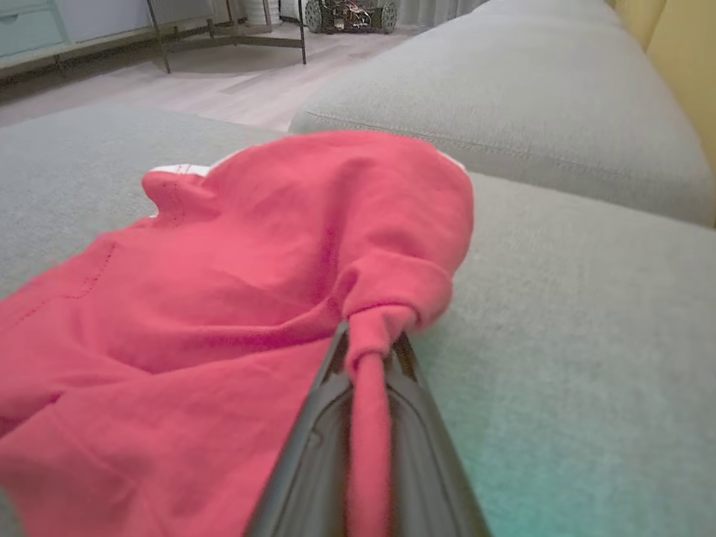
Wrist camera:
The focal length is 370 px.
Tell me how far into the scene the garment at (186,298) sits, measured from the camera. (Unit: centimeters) 12.3 cm
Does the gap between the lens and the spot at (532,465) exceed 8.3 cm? yes
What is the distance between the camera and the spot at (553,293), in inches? 6.6 in
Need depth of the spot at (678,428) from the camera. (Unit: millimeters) 116 mm
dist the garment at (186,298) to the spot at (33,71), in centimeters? 262.1 cm
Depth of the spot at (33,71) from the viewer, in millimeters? 1920 mm
